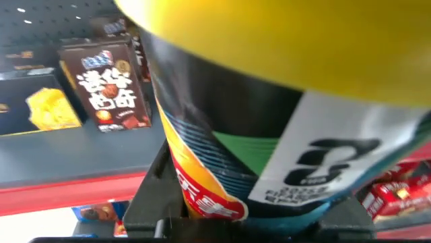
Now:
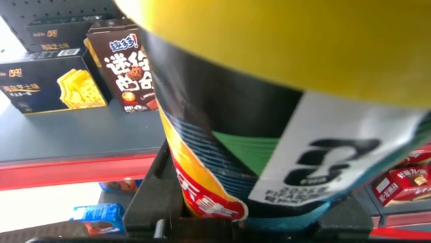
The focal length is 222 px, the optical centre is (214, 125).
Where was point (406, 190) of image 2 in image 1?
[391, 204]
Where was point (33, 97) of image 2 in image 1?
[1, 118]
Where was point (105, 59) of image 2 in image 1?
[78, 76]
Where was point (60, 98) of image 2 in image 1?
[31, 118]
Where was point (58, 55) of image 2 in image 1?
[30, 73]
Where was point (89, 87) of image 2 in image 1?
[62, 106]
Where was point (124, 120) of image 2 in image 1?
[100, 140]
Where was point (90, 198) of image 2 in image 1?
[63, 230]
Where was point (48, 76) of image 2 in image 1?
[17, 96]
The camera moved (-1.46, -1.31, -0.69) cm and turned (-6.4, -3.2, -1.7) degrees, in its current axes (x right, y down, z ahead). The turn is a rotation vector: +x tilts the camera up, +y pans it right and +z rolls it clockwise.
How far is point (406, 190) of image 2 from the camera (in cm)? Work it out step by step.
In image 1: (391, 204)
Lens distortion: small
With the camera's turn undone = (391, 204) rotated by (6.4, 3.2, 1.7) degrees = (403, 185)
Parallax in y = 185 - 190 = -5 px, too small to triangulate
Depth ≈ 59.3 cm
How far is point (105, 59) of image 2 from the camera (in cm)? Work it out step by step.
In image 1: (78, 76)
Lens distortion: small
With the camera's turn undone = (78, 76) rotated by (6.4, 3.2, 1.7) degrees = (92, 47)
Parallax in x = 92 - 105 = -13 px
Pixels from centre = 92 - 214 = -122 px
Depth = (focal length * move right - pixels from centre * move ahead) / parallax = (222 * (-1.46) - (-122) * (-0.69)) / (-13) = (-324.12 - 84.18) / (-13) = -408.3 / (-13) = 31.4 cm
